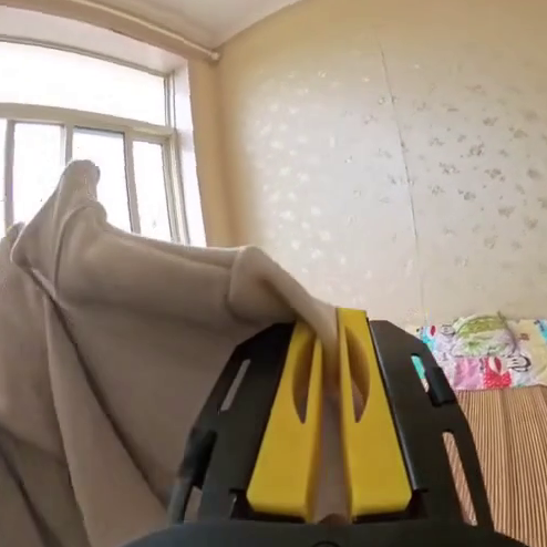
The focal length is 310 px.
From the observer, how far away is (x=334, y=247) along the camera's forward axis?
2.075 meters

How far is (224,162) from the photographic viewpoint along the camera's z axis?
2.577 m

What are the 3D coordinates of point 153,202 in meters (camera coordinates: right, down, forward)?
(-0.915, -0.550, 2.304)

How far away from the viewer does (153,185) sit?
2328 mm

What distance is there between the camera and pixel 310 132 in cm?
210.2

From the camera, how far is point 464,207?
5.062 ft

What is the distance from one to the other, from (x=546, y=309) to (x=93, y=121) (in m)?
3.133

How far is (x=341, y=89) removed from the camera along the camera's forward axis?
1.927 meters

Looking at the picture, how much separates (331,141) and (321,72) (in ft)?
1.808

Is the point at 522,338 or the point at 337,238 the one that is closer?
the point at 522,338

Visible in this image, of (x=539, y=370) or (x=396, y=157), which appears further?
(x=396, y=157)

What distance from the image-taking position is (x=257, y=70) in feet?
7.635

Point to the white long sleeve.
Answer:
(71, 363)

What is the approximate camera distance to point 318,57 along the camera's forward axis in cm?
200.2

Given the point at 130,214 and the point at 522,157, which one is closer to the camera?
the point at 522,157

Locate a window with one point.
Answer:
[49,186]

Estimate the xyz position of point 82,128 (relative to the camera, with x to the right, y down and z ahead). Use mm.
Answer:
(-1347, -1023, 1894)

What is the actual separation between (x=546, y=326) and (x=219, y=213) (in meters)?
2.340

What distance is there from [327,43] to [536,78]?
4.646 feet
